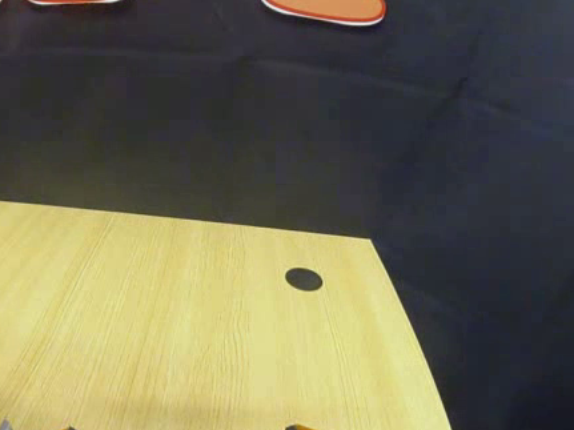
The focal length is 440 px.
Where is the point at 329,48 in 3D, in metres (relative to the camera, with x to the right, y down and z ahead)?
(0.069, -0.251, 0.541)

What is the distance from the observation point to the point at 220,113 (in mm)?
588

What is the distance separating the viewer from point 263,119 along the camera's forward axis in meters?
0.60

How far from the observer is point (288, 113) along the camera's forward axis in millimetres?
597

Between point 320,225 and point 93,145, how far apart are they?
1.303ft

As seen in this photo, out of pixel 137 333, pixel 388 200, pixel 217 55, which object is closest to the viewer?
pixel 137 333

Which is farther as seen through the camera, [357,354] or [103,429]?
[357,354]

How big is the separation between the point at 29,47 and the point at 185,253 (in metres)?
0.41

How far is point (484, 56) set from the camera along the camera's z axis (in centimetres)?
55.1

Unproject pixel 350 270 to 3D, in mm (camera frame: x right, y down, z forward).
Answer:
(101, 95, 655)

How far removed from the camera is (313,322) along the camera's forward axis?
20.88 inches

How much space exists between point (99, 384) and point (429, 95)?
599mm

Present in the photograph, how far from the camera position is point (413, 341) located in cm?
53.2

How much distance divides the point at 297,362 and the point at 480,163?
458 mm

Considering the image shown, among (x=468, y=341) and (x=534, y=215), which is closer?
(x=534, y=215)

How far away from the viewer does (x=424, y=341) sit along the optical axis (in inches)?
32.34

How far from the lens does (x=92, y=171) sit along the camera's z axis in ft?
2.06

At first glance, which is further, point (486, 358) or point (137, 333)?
point (486, 358)

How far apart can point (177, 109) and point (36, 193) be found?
30.7cm

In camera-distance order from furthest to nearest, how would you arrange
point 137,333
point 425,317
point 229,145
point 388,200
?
point 425,317, point 388,200, point 229,145, point 137,333

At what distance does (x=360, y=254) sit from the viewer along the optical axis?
0.71m

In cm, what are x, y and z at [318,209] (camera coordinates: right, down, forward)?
(5.4, -1.0, 71.3)

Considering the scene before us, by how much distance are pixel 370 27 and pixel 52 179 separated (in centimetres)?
55.6
